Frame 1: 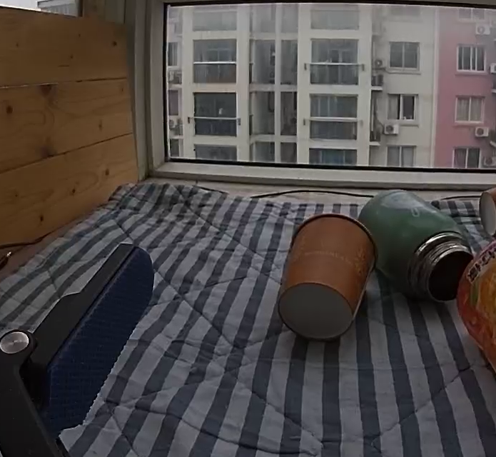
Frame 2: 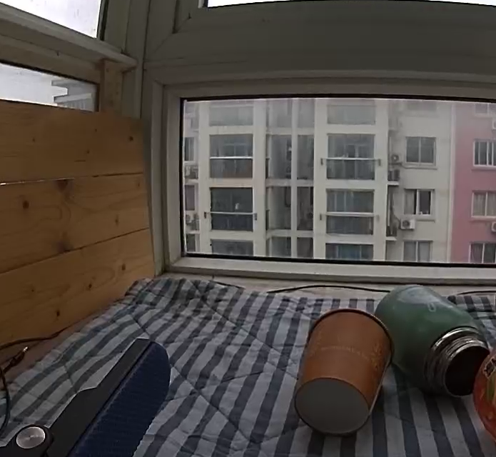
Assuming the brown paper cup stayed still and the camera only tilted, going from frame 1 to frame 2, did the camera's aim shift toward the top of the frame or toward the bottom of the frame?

Toward the top of the frame

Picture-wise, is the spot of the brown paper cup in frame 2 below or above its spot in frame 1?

Below

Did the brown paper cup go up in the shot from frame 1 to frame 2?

No

